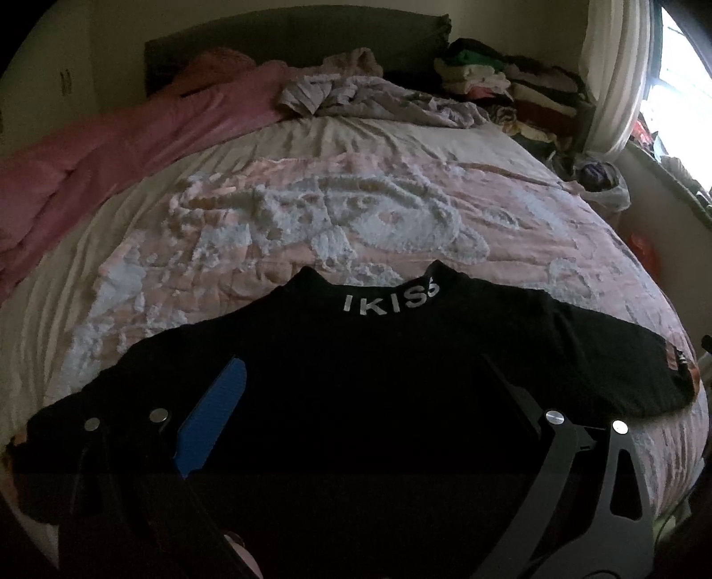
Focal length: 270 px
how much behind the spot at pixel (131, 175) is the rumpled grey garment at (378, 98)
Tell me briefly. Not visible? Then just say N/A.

Something like 266mm.

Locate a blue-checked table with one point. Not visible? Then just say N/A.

N/A

